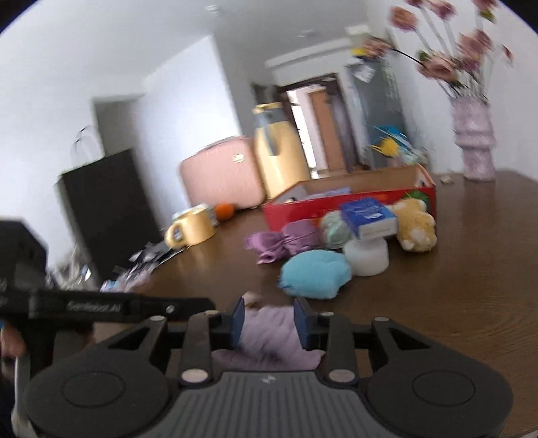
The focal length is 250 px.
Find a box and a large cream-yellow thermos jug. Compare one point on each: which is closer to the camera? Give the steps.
Box: pixel (383, 183), depth ~ 56.7 cm
Large cream-yellow thermos jug: pixel (281, 158), depth ~ 66.7 cm
Depths: 56.7 < 66.7
Closer to the camera: box
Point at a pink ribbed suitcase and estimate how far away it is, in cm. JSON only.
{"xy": [223, 174], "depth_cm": 79.3}
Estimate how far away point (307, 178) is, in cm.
70.5
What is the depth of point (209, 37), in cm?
234.1
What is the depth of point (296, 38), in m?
3.009
